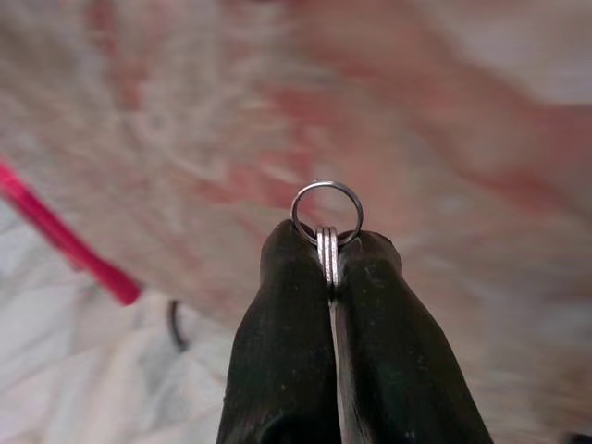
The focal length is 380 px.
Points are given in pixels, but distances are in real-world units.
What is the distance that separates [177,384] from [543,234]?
922 millimetres

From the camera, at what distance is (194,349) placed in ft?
3.087

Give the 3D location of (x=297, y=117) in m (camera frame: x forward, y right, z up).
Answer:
(0.176, -0.001, 0.048)

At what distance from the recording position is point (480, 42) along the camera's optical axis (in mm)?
112

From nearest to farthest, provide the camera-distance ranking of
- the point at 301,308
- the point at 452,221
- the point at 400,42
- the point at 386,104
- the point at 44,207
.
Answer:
the point at 301,308 → the point at 400,42 → the point at 386,104 → the point at 452,221 → the point at 44,207

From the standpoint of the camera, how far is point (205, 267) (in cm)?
44.1

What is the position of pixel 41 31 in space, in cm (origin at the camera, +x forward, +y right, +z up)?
(25.0, -17.3, 12.6)

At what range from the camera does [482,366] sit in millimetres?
256

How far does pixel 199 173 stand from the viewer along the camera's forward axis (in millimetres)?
273

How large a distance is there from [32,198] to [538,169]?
0.975 m

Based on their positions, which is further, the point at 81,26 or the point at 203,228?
the point at 203,228

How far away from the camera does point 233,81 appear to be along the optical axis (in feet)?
0.598

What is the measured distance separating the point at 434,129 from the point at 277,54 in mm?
71

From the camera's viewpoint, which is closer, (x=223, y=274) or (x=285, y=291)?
(x=285, y=291)

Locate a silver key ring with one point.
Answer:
(326, 208)

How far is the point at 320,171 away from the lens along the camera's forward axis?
197 millimetres

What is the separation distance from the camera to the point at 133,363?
0.960 m

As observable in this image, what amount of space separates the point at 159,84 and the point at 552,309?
23.9 centimetres
